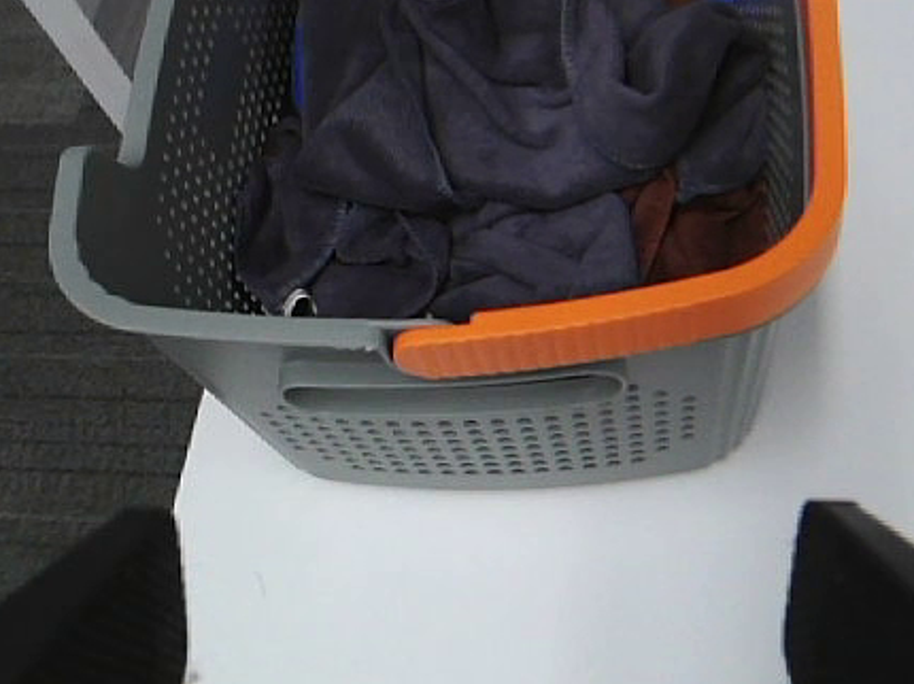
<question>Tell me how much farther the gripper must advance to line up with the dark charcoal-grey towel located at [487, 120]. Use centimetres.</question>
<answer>40.6 cm</answer>
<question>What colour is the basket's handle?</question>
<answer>Orange</answer>
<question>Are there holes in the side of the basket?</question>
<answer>Yes, the side of the basket has many small holes.</answer>
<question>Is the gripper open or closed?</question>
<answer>Open</answer>
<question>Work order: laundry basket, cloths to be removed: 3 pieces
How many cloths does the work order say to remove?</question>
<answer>3 pieces</answer>
